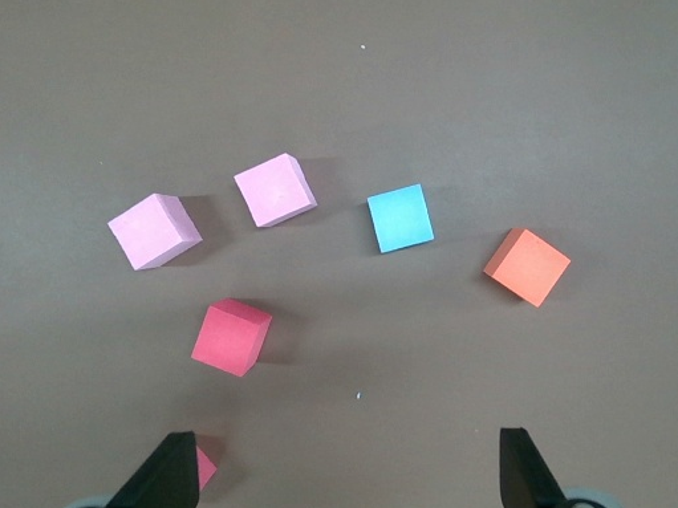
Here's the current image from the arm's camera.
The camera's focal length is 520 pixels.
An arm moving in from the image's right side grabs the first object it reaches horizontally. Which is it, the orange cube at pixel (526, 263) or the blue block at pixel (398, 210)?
The orange cube.

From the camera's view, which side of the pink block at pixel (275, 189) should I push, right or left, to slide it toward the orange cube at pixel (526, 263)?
Left.

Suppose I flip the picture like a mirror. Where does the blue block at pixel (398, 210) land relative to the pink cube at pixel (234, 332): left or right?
Left.

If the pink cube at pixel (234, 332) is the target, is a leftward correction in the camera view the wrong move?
No.

